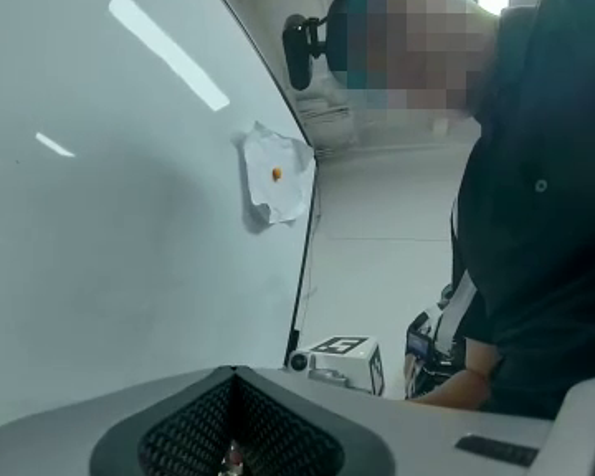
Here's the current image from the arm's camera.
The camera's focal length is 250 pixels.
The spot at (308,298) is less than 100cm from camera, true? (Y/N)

N.

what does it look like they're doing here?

someone seems to be using a gripper to deal with a small orange bit on a crumpled white sheet.

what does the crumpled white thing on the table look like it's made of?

paper, maybe a tissue or napkin

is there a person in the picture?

yes, on the right side

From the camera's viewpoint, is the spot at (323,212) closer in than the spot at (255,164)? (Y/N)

N.

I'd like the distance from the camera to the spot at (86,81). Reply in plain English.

The camera is 15.6cm from the spot at (86,81).

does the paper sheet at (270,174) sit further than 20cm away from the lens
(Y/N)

Y.

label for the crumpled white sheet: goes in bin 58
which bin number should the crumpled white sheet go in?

it should go in bin 58.

